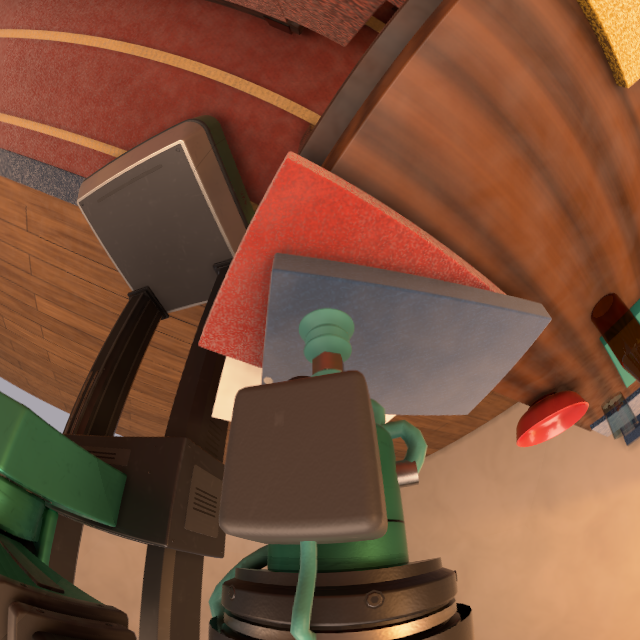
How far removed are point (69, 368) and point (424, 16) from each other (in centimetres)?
239.9

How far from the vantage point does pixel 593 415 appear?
532mm

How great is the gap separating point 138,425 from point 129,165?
2223 millimetres

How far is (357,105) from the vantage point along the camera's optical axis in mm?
186

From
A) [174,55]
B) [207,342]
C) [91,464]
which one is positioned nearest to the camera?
[207,342]

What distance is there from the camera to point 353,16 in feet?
0.845

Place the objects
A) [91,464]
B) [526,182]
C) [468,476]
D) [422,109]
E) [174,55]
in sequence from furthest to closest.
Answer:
[468,476] → [174,55] → [91,464] → [526,182] → [422,109]

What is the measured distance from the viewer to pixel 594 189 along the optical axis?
0.173m

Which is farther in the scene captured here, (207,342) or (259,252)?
(207,342)

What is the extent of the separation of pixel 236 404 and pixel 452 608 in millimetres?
73

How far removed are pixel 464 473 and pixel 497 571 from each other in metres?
0.926

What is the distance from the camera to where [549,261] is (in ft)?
0.752

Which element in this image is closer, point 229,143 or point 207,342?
point 207,342

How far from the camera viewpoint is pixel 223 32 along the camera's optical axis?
541mm

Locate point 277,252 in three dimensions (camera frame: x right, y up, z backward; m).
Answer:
(-0.028, 0.044, -0.195)

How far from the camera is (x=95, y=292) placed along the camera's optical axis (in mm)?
1169

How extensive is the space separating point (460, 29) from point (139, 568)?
163.92 inches

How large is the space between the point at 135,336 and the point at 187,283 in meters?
0.227

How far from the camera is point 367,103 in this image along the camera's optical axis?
170mm

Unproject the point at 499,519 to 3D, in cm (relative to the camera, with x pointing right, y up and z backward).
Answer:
(135.6, -150.7, -166.0)

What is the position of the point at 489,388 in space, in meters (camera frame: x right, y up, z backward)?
(0.180, -0.073, -0.282)

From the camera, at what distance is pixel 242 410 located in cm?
6.5

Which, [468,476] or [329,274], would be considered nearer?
[329,274]
